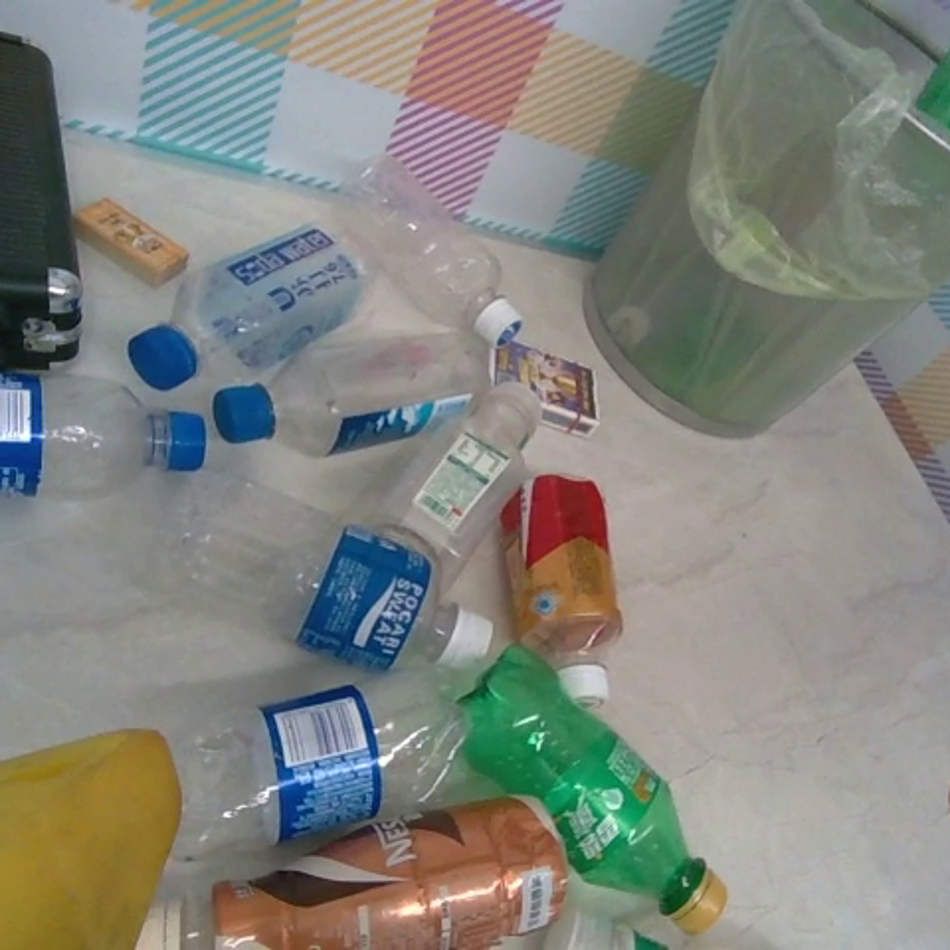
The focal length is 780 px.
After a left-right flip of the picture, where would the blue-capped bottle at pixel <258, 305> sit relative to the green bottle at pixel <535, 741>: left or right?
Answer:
right
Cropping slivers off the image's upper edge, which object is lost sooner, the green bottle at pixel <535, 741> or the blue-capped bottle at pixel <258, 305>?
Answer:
the blue-capped bottle
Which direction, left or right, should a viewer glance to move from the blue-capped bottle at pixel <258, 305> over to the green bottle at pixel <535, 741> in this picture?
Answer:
right
